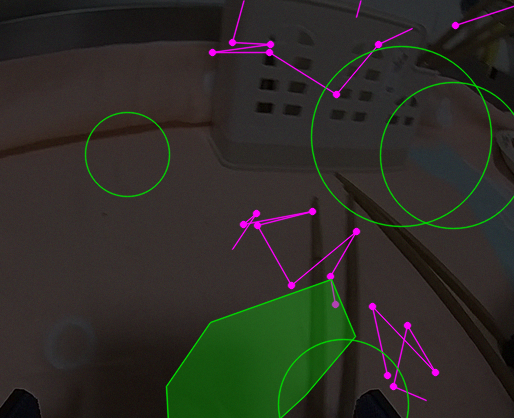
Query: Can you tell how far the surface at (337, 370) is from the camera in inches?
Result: 7.0
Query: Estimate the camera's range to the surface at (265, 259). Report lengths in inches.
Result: 9.1
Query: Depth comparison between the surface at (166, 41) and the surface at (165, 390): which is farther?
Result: surface at (166, 41)
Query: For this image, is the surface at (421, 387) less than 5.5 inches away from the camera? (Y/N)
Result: N
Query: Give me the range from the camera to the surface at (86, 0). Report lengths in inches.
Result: 11.7
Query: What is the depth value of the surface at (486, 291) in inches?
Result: 9.9
